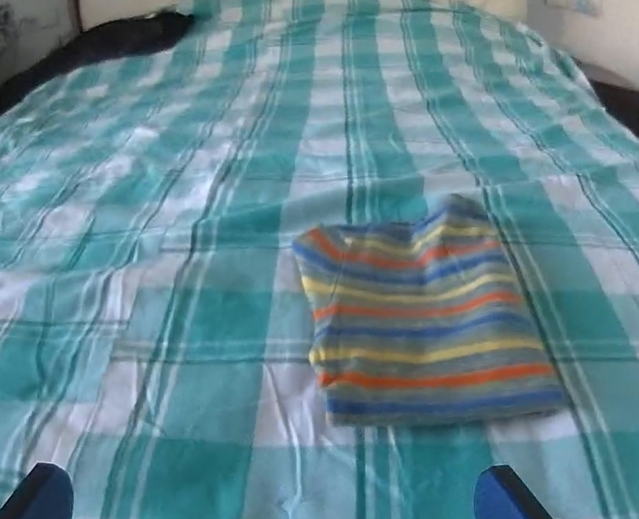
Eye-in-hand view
**In terms of distance from the camera, by what margin does the folded striped garment at 427,331 exceed pixel 542,477?
1: 0.418 m
2: 0.122 m
3: 0.772 m
4: 0.226 m**
2

**Estimate how far from the lens pixel 2,119 is.
1: 1.196 m
2: 10.942 m
3: 5.232 m
4: 2.502 m**
1

**How far is pixel 487,134 from me, looking through this camera?
1: 3.520 m
2: 7.226 m
3: 1.715 m
4: 0.835 m**
4

**the depth at pixel 222,312?
1: 0.284 m
2: 0.431 m
3: 0.656 m**
2

**Find which of pixel 404,145 and pixel 89,286 lies farther from the camera.
1: pixel 404,145
2: pixel 89,286**
1

**What's the z-distance of pixel 78,148 from the camera?
1: 0.580 m
2: 0.862 m
3: 1.905 m
4: 1.282 m**
2

